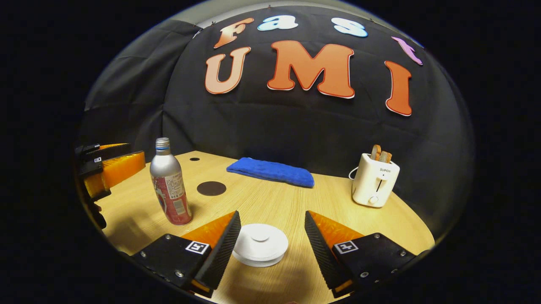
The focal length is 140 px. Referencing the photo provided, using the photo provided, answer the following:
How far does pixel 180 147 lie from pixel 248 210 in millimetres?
802

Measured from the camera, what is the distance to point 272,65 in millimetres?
501

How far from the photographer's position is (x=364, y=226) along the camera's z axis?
0.822 feet

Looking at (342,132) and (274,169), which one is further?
(274,169)

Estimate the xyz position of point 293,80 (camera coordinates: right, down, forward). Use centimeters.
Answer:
(9.4, -37.6, 50.7)

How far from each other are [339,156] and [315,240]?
552mm

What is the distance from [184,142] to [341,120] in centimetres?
98.1

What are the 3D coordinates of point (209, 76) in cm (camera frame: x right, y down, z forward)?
(-38.3, -54.8, 62.4)

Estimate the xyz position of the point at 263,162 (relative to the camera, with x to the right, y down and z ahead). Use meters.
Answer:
(-0.039, 0.040, 0.680)

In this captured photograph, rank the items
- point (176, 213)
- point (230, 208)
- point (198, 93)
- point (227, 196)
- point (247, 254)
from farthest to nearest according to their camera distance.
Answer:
point (198, 93), point (227, 196), point (230, 208), point (176, 213), point (247, 254)

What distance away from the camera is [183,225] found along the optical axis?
8.67 inches

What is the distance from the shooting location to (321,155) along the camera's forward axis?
23.53 inches

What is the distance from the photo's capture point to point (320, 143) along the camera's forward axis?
0.578 meters

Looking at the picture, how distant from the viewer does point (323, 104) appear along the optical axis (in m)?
0.503

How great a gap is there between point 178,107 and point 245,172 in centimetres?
75.7

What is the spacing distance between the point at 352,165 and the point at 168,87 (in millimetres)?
1405

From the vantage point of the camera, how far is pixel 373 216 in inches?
11.03

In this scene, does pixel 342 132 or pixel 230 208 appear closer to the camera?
pixel 230 208

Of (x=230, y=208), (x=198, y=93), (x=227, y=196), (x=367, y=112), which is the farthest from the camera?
(x=198, y=93)

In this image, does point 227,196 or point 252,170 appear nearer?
point 227,196

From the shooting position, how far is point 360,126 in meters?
0.474

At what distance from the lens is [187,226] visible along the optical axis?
0.733 feet

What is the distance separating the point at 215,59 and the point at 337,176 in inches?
40.74
